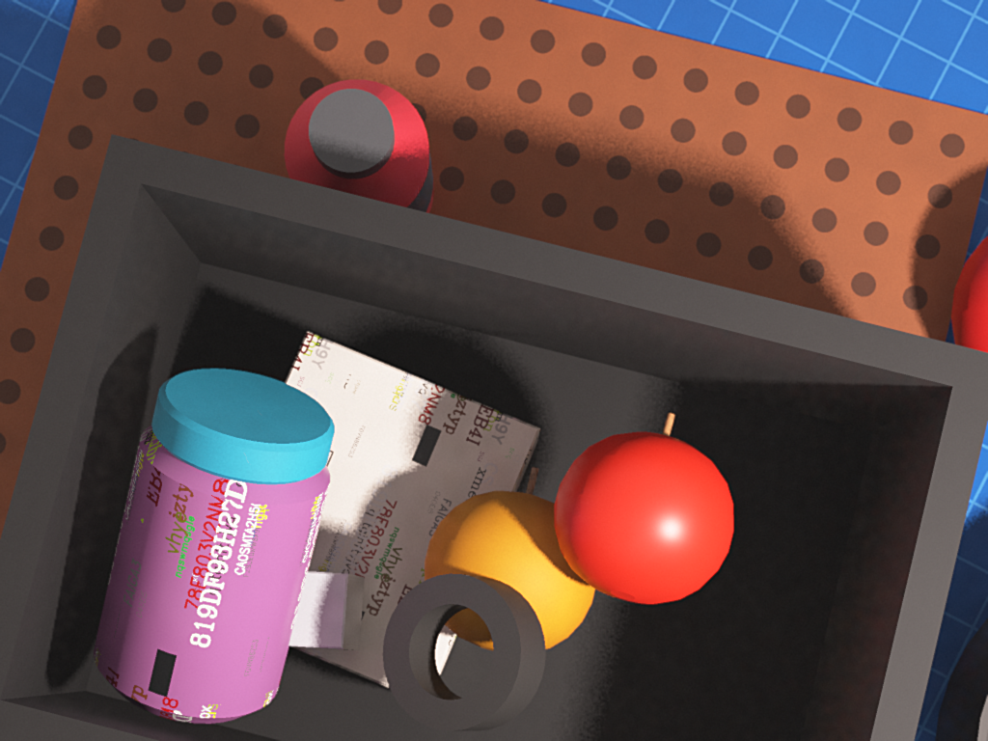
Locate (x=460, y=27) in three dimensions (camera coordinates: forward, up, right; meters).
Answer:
(0.984, 0.137, -0.013)

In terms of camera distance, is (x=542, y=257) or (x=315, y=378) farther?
(x=315, y=378)

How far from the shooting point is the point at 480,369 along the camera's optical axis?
3.166 feet

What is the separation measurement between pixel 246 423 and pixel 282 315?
0.562ft

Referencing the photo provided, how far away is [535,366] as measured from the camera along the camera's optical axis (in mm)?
965

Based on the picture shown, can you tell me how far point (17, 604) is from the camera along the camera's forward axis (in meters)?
0.788

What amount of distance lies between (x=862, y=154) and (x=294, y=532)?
0.306 metres

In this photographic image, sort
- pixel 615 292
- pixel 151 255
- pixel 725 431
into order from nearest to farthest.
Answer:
pixel 615 292 → pixel 151 255 → pixel 725 431

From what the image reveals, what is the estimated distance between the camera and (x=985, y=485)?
0.965m

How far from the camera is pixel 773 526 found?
0.958 meters

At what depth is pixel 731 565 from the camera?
95.6cm

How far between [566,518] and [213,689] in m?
0.131

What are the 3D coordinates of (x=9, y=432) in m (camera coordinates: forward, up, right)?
(0.965, -0.024, -0.191)

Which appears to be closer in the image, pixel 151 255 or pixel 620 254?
pixel 151 255

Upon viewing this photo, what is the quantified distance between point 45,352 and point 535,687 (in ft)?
0.869

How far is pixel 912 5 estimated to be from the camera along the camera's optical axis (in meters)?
0.987

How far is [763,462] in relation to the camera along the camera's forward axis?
37.83 inches
